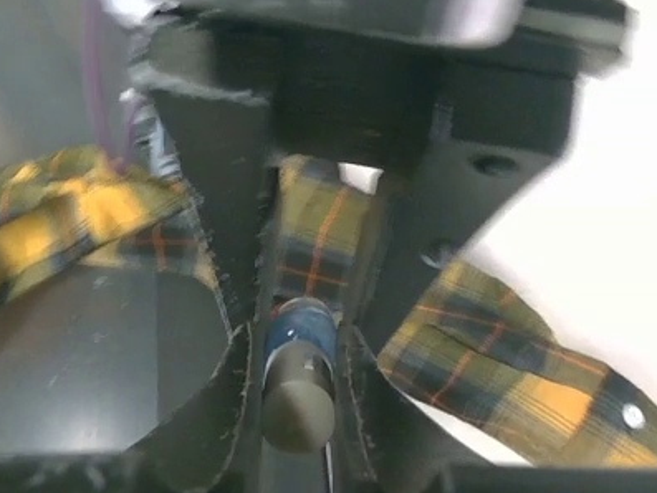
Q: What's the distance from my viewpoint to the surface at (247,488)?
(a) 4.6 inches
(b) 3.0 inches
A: (b) 3.0 inches
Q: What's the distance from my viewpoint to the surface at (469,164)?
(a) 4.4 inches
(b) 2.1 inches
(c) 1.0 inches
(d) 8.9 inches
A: (a) 4.4 inches
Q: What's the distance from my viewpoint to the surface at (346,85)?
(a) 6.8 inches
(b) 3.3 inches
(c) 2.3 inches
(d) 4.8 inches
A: (d) 4.8 inches
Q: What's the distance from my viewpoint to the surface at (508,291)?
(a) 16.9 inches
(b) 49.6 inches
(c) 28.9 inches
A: (a) 16.9 inches
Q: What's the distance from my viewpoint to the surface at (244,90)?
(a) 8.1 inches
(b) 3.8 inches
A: (b) 3.8 inches
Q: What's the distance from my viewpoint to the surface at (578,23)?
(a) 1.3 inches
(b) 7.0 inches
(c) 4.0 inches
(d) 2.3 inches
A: (c) 4.0 inches
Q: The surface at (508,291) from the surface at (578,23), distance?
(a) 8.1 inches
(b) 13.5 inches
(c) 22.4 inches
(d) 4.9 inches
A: (b) 13.5 inches
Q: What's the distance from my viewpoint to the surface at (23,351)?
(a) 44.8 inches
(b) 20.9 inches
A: (b) 20.9 inches
